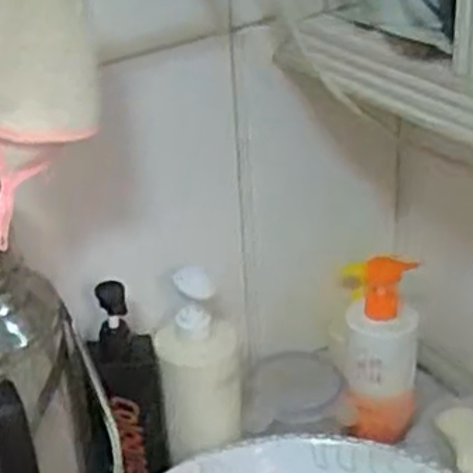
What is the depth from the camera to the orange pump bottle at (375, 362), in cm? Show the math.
Edges: (380, 255), (380, 443)
Actual size across the view ~ 19.4 cm
Apparent size = 443 - 255 = 188 px
Focal length ~ 920 px
Distance = focal length * actual size / apparent size = 920 * 19.4 / 188 = 94.9 cm
